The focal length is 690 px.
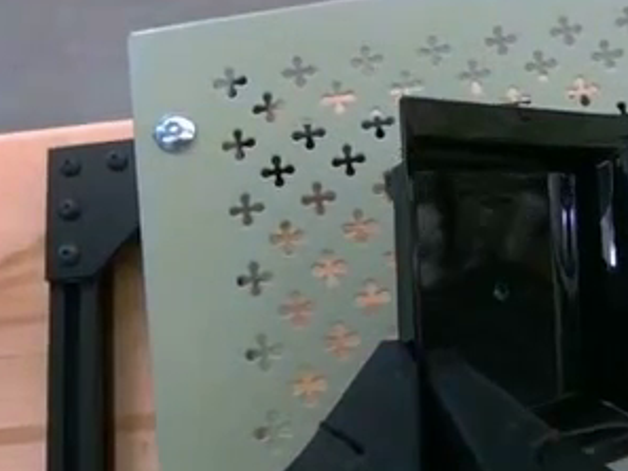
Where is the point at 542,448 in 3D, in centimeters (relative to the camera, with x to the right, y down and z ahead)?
(2.4, 2.2, 6.9)

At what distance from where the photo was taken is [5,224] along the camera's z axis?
1.049ft

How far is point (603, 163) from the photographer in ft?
0.42

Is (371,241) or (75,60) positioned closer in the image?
(371,241)

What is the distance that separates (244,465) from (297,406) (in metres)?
0.01

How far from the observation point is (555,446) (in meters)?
0.07

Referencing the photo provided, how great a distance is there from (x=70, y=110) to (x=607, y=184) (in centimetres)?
127.9

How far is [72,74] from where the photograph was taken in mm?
1316

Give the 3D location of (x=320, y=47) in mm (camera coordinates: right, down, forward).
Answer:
(2, -44, 163)

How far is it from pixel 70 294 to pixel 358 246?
0.18m

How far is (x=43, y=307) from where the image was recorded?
0.31 m

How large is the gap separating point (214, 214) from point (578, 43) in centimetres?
9.3

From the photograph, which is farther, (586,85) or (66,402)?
(66,402)

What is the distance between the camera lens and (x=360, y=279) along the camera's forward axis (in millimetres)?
144

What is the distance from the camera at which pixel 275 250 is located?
14.8 cm

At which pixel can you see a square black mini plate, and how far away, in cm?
[531, 273], 13.0 cm

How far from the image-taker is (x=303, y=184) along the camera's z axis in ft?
0.50

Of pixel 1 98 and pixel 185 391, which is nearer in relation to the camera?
pixel 185 391
